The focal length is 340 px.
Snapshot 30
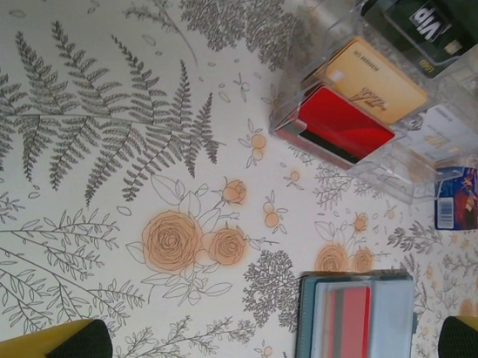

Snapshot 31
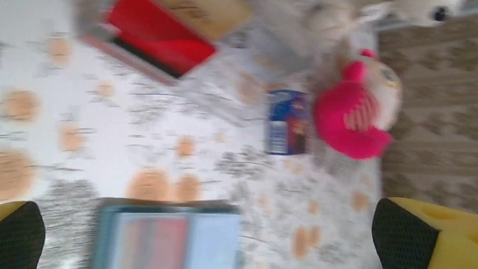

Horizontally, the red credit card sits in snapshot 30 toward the right.
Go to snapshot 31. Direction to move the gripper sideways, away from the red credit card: right.
